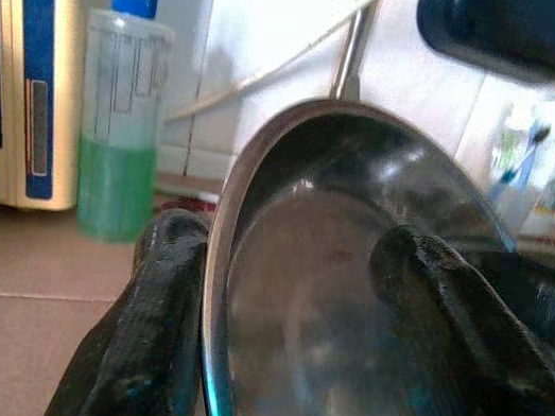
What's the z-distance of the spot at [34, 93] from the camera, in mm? approximately 286 millimeters
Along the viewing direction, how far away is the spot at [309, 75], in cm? approximately 51.4 centimeters
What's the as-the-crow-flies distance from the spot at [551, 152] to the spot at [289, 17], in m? approximately 0.398 meters
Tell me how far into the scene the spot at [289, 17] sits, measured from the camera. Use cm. approximately 48.1 centimeters
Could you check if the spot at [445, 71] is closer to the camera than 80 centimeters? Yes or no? yes
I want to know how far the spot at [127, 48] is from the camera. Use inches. approximately 11.3 inches
